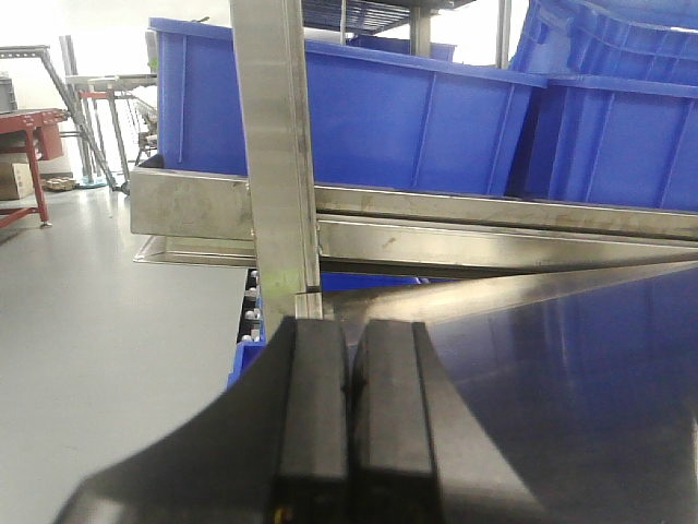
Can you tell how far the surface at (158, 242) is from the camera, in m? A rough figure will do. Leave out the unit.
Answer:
0.56
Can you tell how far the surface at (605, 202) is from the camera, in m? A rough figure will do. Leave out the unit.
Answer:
0.63
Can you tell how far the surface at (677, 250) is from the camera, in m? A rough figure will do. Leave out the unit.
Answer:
0.58
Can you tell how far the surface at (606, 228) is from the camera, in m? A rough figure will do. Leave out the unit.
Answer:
0.60
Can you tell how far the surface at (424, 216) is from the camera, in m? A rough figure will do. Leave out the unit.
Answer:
0.56
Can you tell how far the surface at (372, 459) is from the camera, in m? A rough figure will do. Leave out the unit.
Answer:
0.07
